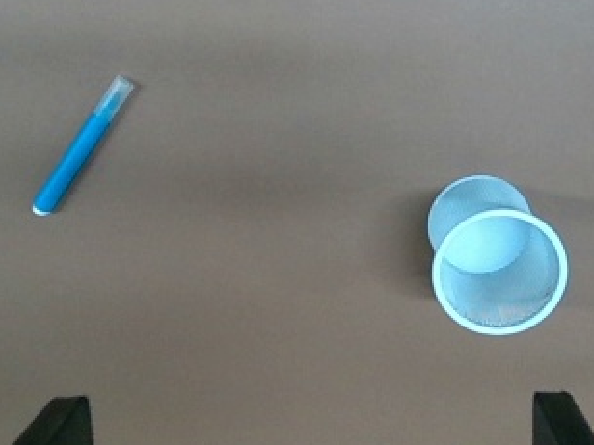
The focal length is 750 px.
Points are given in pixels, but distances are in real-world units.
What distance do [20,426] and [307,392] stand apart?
0.845 ft

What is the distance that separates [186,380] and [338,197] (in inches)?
8.27

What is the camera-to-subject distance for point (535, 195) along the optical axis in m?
0.571

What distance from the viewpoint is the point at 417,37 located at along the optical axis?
1.786ft

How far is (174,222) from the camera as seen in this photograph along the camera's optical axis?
0.618 m

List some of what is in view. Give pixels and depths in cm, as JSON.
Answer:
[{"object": "blue cup", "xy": [498, 270], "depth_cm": 58.3}, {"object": "blue marker", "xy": [83, 147], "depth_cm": 59.3}]

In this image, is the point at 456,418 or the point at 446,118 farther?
the point at 456,418

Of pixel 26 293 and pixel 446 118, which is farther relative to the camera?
pixel 26 293

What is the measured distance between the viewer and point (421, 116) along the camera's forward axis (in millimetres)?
563

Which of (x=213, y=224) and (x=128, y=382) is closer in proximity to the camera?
(x=213, y=224)

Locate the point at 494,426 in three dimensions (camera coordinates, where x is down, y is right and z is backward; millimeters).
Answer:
(172, 168, -640)

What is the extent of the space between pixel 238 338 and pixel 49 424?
1.650ft

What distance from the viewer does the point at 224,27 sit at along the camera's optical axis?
561 millimetres

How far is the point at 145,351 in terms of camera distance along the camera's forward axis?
2.162ft

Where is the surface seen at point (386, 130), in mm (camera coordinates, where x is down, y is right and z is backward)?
(-72, 70, -570)

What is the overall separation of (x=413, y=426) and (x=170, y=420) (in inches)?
8.23

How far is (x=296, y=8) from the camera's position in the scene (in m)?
0.550

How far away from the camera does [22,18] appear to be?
1.904 ft
